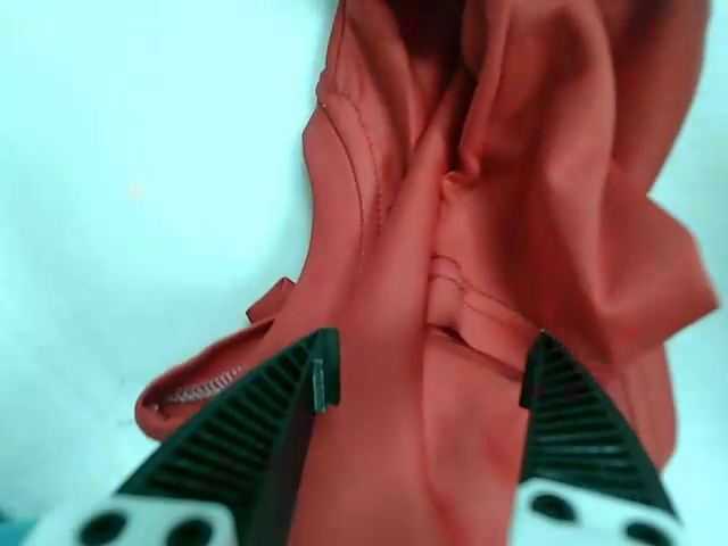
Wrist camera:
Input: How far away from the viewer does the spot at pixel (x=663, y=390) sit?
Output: Roughly 0.173 meters
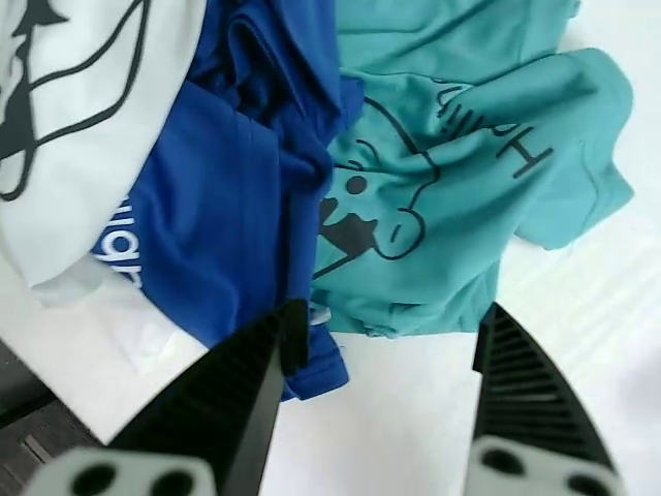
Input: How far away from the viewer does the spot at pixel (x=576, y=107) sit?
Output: Roughly 0.192 meters
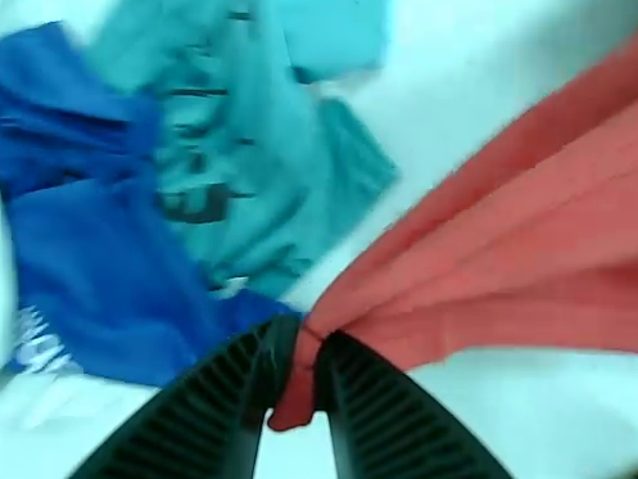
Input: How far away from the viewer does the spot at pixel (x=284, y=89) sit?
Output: Roughly 0.236 meters
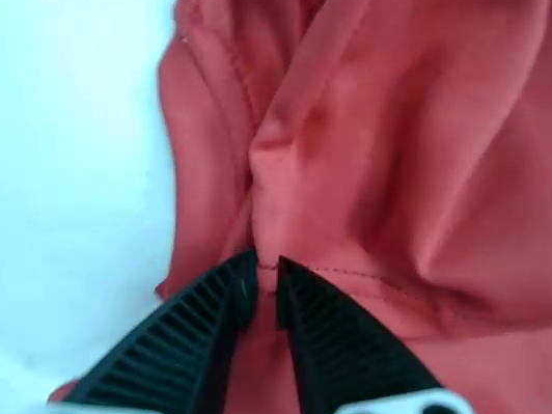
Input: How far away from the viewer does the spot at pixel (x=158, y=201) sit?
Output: Roughly 0.149 meters
